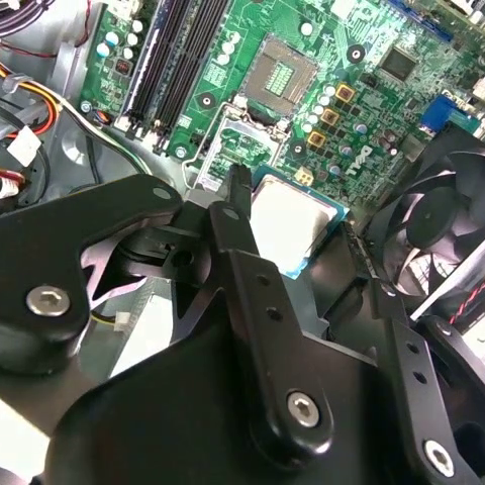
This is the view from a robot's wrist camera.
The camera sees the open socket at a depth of 27.1 centimeters.
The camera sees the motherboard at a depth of 28.6 centimeters.
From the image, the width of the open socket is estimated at 4.0 centimeters.
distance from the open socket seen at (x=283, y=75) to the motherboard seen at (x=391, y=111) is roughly 8.3 centimeters
